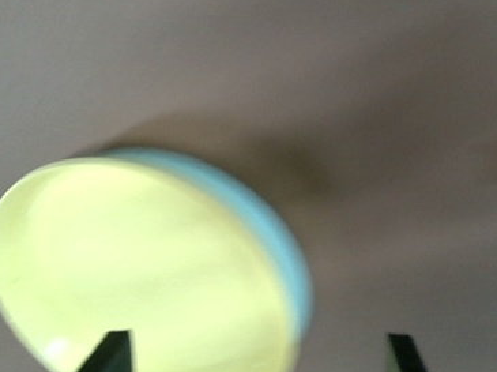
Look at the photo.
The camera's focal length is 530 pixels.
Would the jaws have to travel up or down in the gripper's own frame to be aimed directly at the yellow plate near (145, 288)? Go down.
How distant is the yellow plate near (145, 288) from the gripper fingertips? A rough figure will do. It measures 17 cm.
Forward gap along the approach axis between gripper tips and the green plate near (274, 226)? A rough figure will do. 12 cm in the pointing direction.
